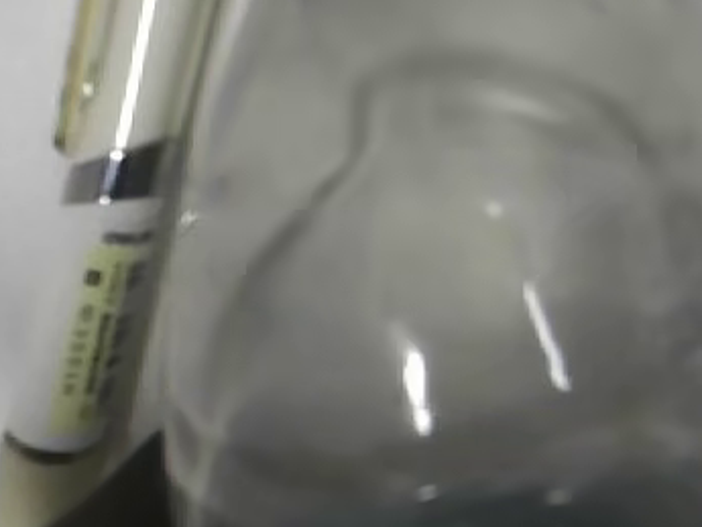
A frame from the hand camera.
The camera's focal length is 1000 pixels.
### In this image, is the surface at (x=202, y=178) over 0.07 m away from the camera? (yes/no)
yes

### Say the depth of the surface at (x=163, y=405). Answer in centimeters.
I'd estimate 13.5 cm.

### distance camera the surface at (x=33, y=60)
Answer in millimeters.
Roughly 125 mm.

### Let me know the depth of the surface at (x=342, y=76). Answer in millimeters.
It's about 127 mm away.

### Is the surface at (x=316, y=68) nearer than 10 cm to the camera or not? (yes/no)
no

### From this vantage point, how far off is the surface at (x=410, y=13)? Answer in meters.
Maybe 0.124 m.

